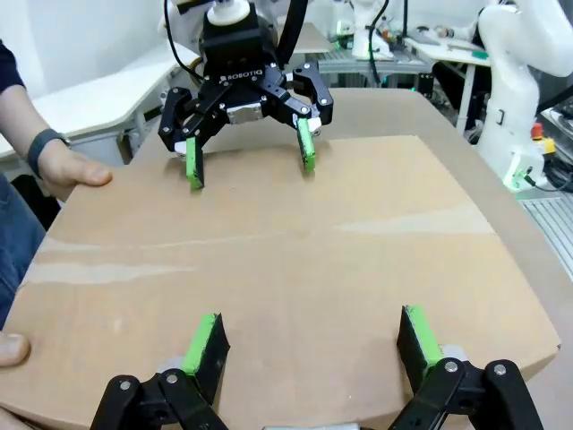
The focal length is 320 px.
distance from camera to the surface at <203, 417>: 7.7 cm
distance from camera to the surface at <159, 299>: 16.6 cm
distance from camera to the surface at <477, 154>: 48.0 cm
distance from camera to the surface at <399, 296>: 16.0 cm
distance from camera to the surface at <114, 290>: 17.1 cm
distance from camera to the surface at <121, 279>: 17.8 cm
